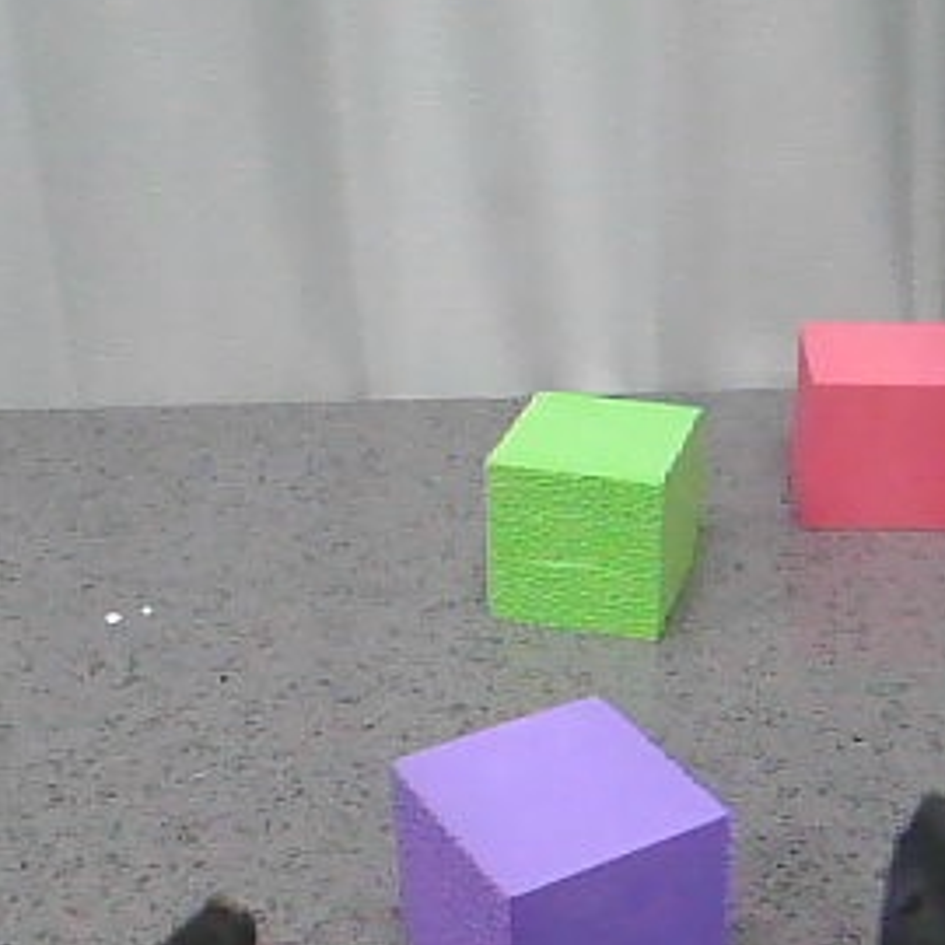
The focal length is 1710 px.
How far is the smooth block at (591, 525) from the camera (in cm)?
59.5
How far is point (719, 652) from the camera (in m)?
0.571
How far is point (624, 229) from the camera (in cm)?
72.4
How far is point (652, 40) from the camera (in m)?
0.681
